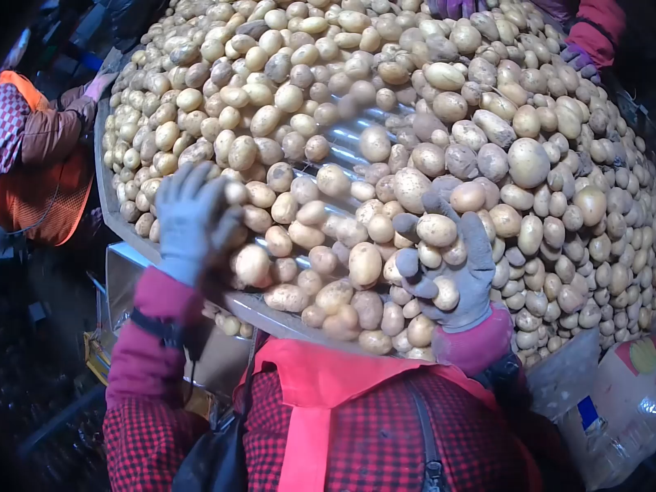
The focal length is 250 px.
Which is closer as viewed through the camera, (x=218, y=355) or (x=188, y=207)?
(x=188, y=207)

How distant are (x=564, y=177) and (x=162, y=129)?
57.5 cm

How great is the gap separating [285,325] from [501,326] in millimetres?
288

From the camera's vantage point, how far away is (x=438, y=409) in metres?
0.15

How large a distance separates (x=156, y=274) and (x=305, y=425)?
0.24m

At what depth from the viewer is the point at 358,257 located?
31.8cm

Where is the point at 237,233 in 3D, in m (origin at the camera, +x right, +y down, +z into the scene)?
(-0.132, -0.018, 0.349)

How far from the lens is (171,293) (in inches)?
10.30

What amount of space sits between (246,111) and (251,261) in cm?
22.8

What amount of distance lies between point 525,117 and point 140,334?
0.50 m

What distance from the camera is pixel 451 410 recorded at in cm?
15.4

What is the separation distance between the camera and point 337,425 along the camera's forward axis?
143mm

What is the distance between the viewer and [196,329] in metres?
0.30

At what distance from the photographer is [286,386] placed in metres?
0.18

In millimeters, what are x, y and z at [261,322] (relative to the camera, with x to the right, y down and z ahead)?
(-98, 111, 352)

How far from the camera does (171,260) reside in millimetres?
280

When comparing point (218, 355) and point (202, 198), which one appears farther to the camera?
point (218, 355)

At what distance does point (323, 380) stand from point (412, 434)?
8.7 cm

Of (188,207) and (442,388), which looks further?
(188,207)

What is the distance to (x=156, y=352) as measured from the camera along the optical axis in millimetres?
223

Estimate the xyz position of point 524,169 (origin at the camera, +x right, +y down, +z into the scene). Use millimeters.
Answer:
(208, -84, 200)
